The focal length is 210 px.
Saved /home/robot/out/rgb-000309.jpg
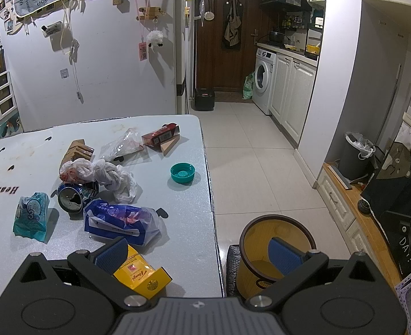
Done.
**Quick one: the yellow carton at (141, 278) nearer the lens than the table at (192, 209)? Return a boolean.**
True

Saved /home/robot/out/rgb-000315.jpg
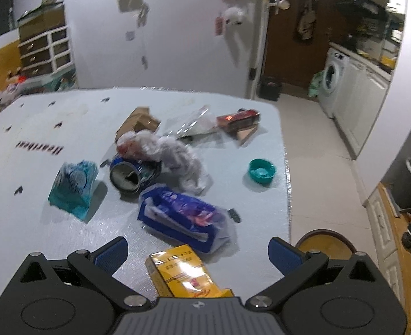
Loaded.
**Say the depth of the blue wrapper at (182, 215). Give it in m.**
I'd estimate 0.261 m.

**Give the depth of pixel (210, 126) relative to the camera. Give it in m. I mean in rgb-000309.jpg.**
Maybe 2.322 m.

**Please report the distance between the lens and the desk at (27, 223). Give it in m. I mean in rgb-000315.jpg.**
Close to 0.272 m.

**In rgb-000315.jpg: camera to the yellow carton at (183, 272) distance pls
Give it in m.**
0.217 m, roughly.

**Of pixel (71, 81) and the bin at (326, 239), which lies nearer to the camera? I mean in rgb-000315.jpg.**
That would be the bin at (326, 239).

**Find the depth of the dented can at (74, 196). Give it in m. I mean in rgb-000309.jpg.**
Estimated at 0.335 m.

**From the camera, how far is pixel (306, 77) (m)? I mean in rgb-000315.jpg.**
That's 2.766 m.

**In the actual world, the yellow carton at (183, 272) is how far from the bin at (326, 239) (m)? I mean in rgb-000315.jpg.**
I'd say 0.558 m.

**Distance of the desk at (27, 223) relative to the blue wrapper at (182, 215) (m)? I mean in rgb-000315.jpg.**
My estimate is 0.290 m.

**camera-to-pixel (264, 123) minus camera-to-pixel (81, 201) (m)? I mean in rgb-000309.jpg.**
Around 2.133 m deeper.

